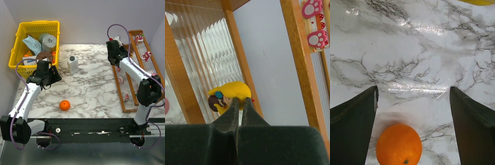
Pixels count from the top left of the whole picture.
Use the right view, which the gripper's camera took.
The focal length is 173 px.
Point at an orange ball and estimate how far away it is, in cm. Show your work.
Location: (398, 147)
Edge pixels: (376, 147), (422, 147)
Apparent size = 422 - 376 = 46 px
Physical size ≈ 7.5 cm
Distance from the camera = focal length * physical size / apparent size = 173 * 7.5 / 46 = 28.2 cm
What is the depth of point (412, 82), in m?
0.312
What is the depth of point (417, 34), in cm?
29.5
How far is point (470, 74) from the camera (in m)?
0.357
